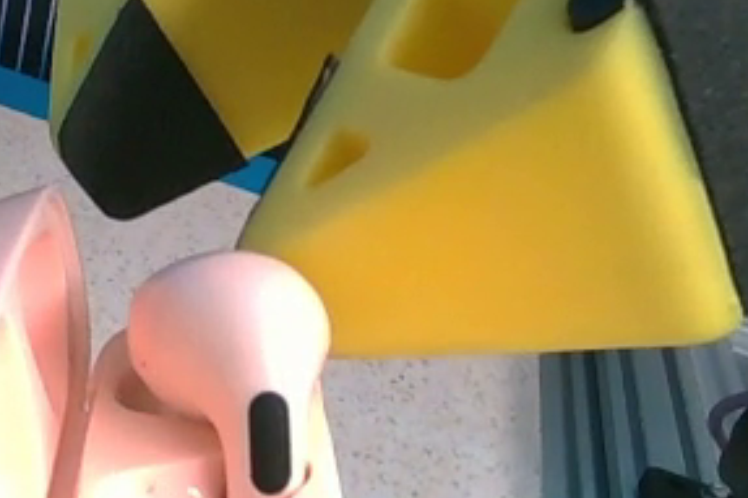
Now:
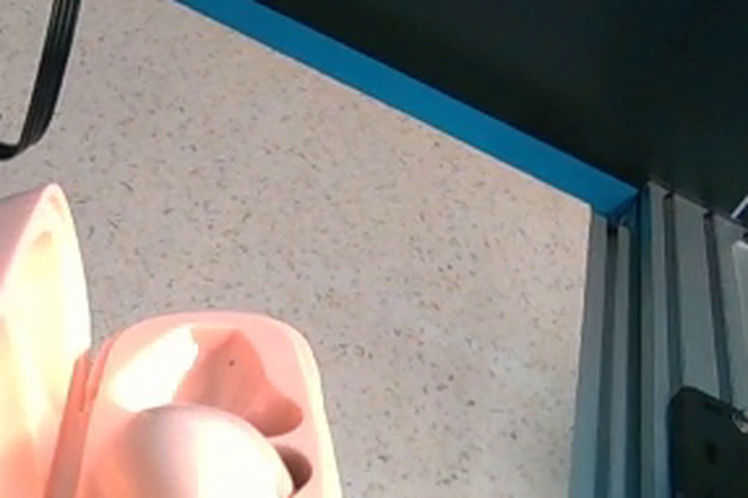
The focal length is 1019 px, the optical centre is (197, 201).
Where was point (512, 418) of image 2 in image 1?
out of view
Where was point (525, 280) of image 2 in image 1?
[478, 379]
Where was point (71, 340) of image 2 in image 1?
moved
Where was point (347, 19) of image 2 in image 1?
hidden
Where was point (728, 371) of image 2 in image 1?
[691, 444]
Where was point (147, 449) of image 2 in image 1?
moved
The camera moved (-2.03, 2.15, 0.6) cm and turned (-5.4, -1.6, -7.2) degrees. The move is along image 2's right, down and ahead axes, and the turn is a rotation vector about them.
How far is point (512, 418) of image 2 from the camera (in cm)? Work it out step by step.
Match in image 1: out of view, so can't triangulate
Estimated depth ≈ 48.0 cm
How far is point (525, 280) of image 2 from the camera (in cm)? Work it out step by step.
Match in image 1: (478, 379)
Lens distortion: small
Without the rotation = (478, 379) rotated by (5.4, 1.6, 7.2) degrees = (486, 318)
Disparity in x = 486 - 525 = -39 px
Pixels from centre = 486 - 197 = 289 px
Depth = (focal length · move right - pixels from centre · move ahead) / disparity = (1019 · (-2.03) - 289 · 0.6) / (-39) = (-2068.57 - 173.4) / (-39) = -2241.97 / (-39) = 57.5 cm
